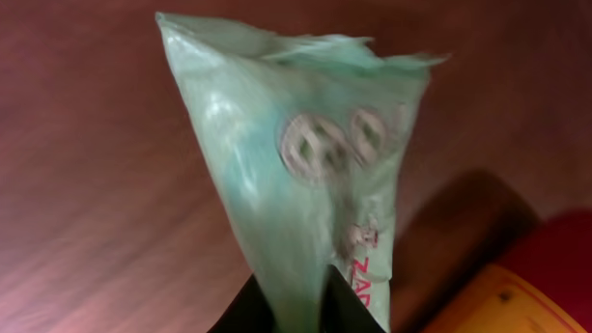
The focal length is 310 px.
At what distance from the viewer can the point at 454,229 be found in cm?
16.3

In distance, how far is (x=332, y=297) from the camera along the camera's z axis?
0.233 ft

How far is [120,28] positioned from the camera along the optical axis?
0.422ft

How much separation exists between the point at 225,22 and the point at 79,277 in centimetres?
12.5

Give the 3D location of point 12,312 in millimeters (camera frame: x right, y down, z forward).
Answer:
(-114, 59, 127)

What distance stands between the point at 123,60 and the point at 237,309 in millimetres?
115

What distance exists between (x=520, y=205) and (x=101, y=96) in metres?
0.213

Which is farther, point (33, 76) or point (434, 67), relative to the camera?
point (434, 67)

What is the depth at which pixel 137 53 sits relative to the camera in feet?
0.428

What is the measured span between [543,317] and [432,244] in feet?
0.171

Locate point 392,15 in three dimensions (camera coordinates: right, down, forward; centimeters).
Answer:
(4.7, -7.3, 15.1)

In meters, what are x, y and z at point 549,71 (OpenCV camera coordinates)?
(0.139, -0.052, 0.169)

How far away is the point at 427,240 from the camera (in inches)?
6.30

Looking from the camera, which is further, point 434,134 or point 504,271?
point 434,134

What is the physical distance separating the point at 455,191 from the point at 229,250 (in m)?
0.117

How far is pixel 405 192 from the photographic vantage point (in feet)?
0.512

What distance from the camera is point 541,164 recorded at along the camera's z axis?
0.171 m

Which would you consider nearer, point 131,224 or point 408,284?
point 131,224

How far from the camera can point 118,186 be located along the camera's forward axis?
0.433ft

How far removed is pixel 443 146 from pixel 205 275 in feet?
0.432

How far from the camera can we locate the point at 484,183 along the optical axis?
0.541 ft
